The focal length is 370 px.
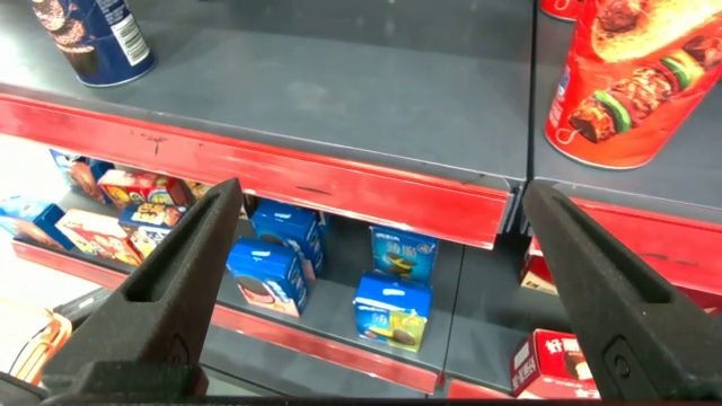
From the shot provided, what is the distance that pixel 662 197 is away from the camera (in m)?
0.211

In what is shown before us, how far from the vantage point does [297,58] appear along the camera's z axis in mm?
338

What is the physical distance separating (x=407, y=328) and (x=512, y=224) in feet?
1.062

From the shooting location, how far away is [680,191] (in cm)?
21.5

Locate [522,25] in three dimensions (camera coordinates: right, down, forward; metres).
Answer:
(0.154, -0.168, 0.349)

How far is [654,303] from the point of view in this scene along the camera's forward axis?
0.249 feet

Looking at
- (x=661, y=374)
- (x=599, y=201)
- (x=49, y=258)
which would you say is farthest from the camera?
(x=49, y=258)

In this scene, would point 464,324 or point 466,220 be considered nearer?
point 466,220

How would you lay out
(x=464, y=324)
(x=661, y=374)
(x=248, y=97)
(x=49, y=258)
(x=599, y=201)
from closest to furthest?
(x=661, y=374) → (x=599, y=201) → (x=248, y=97) → (x=464, y=324) → (x=49, y=258)

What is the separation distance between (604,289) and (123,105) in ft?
1.155

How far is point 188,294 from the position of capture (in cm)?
8.2

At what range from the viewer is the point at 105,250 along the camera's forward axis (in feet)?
2.421

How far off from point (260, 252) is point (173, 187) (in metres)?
0.273

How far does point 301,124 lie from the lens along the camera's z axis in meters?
0.280

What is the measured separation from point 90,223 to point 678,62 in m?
0.851

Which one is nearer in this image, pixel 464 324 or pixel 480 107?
pixel 480 107

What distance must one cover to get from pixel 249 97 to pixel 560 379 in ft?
1.558

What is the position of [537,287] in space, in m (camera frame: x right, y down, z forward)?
(0.305, 0.146, 0.634)

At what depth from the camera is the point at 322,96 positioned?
0.300 metres

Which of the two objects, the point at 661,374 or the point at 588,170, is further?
the point at 588,170

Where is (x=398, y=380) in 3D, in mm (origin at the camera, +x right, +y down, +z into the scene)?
(64, 296, 611)

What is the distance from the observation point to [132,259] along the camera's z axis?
725 mm

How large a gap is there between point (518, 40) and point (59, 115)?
41.0 centimetres
